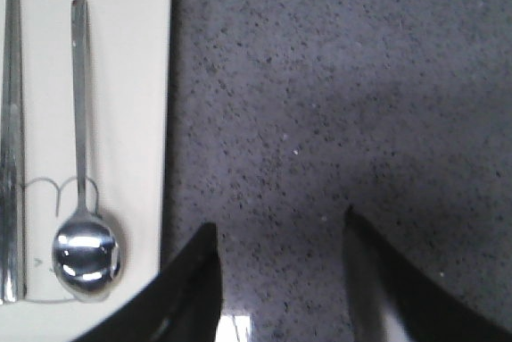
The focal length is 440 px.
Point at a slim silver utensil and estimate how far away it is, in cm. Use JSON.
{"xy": [10, 239], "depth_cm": 25.1}
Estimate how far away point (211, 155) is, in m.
0.266
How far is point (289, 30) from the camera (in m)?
0.285
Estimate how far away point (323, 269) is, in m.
0.251
